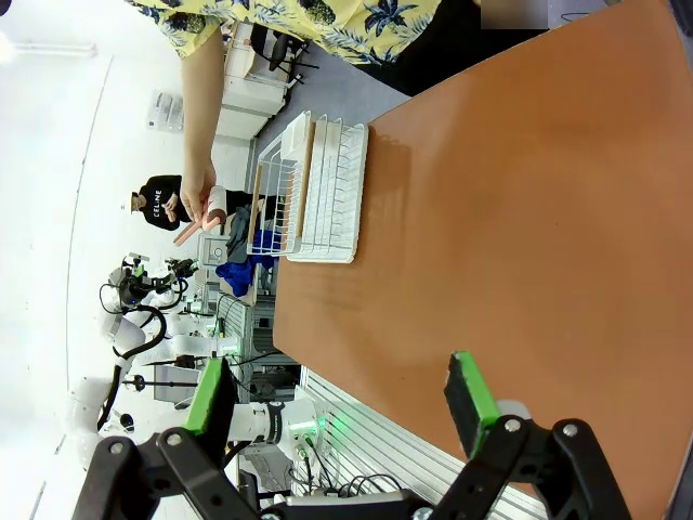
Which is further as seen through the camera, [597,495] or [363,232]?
[363,232]

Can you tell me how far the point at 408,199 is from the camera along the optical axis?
0.695m

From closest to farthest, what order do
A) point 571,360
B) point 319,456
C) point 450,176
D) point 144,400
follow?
point 571,360 → point 450,176 → point 319,456 → point 144,400

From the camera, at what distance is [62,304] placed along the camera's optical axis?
3.593 metres

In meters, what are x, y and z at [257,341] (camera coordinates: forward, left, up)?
(2.387, 0.565, -0.465)

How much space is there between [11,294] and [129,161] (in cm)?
211.3

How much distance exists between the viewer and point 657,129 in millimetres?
295

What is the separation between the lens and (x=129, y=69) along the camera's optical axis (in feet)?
12.658

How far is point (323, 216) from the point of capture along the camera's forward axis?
3.377 ft

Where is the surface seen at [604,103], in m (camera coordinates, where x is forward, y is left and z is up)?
(0.354, -0.296, 0.189)

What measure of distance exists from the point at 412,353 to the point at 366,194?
0.369 meters

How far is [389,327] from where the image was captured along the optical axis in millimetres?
709

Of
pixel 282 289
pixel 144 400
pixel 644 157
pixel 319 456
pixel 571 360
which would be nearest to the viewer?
pixel 644 157

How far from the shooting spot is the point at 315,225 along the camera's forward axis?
3.467 ft

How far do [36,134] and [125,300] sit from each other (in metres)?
4.119

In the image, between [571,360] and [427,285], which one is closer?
[571,360]

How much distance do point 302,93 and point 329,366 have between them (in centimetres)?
387.3

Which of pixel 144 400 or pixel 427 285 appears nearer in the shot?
pixel 427 285

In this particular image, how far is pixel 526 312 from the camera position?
1.458 ft

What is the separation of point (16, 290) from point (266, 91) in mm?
3684

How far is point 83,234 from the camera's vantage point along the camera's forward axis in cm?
372.4

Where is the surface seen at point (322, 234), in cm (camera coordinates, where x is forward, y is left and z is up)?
(102.0, 6.6, 8.6)
